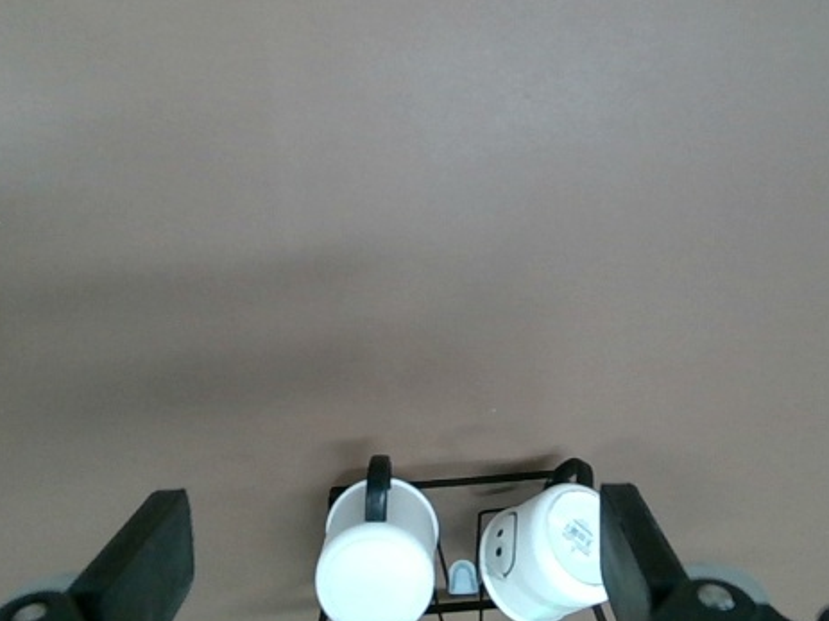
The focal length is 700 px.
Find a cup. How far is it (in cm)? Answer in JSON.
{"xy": [376, 557], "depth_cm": 50.6}
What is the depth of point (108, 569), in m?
0.116
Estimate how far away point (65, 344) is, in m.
0.625
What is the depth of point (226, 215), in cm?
61.5
